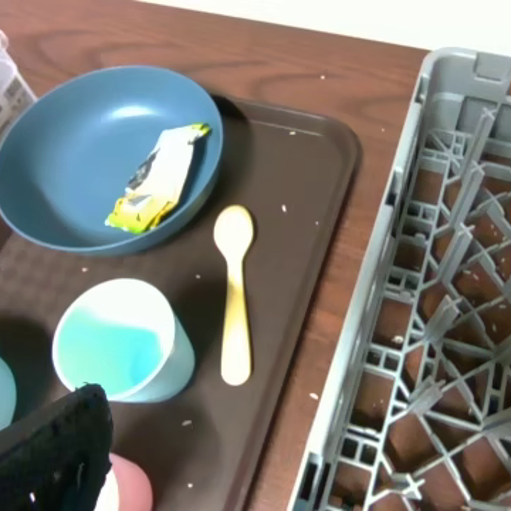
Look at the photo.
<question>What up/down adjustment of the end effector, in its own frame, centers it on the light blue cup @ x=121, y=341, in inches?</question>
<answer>4.8in down</answer>
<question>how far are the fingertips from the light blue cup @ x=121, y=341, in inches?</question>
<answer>10.8in</answer>
